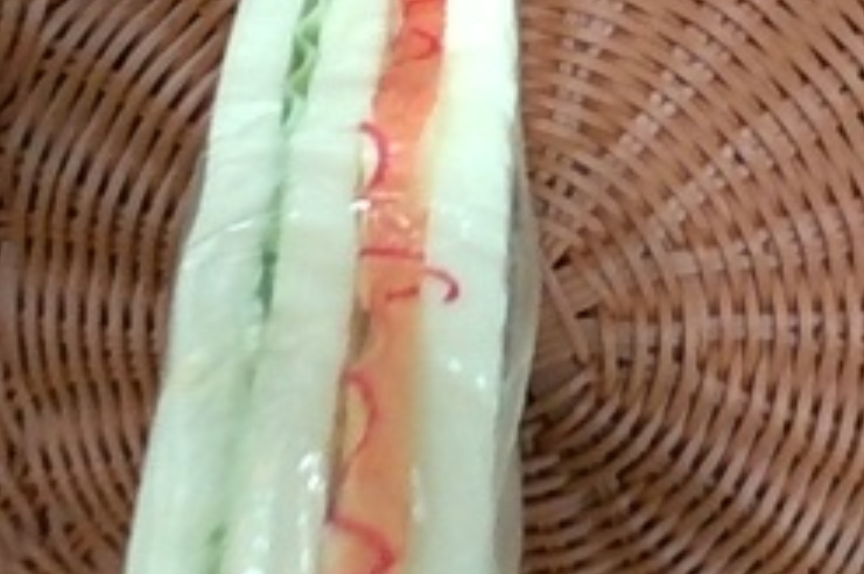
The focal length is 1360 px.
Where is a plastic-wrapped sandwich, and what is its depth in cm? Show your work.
Location: (330, 351)
Opposite edges: (171, 322), (525, 385)
Apparent size = sqrt((525 - 171)^2 + (385 - 322)^2) = 360 px
Real size: about 5.3 cm
Distance from the camera = focal length * real size / apparent size = 1360 * 5.3 / 360 = 20.0 cm
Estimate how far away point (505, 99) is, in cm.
21.7
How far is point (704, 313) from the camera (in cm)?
27.9
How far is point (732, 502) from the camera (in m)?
0.28
